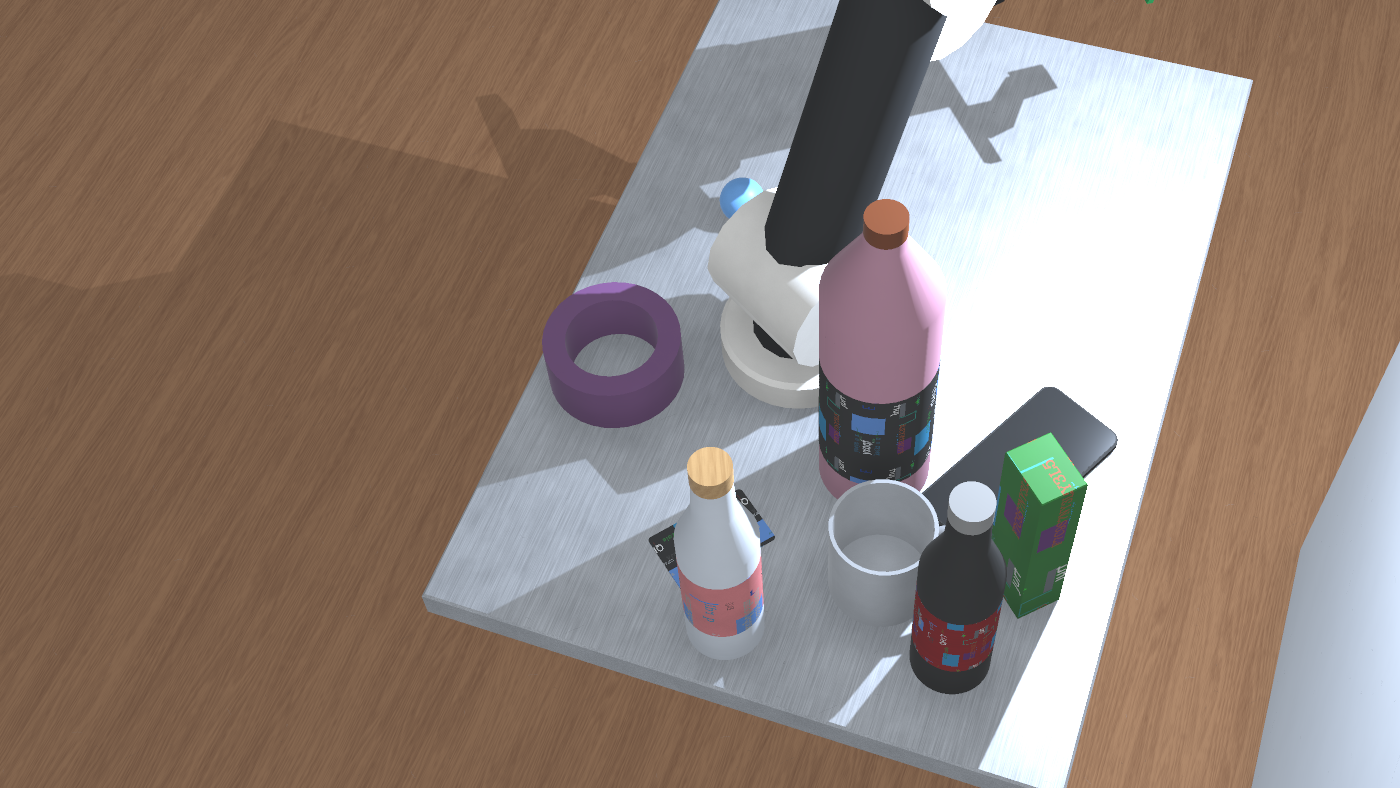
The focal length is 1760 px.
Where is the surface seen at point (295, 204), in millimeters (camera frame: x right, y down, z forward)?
(-606, -284, 2631)

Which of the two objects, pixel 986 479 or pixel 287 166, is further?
pixel 287 166

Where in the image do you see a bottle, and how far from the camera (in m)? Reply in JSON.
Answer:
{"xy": [719, 561], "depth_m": 1.195}

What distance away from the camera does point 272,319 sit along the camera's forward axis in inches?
98.97

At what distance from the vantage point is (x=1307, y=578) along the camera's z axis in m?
2.068

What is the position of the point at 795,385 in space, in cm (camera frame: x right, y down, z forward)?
(7.7, -0.7, 141.0)

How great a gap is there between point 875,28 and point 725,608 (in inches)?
16.42

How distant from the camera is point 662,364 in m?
1.411

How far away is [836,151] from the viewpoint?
126.7 cm

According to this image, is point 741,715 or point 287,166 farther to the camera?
point 287,166

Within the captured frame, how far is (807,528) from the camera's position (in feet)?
4.513

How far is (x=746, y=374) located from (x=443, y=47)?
1.541 meters

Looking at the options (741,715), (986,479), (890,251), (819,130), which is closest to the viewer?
(890,251)

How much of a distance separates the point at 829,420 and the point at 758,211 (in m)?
0.180

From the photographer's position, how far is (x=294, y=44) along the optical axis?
2818 millimetres

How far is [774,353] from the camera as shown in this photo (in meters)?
1.426

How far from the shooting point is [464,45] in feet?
9.173

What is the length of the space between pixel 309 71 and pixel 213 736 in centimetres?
112.1
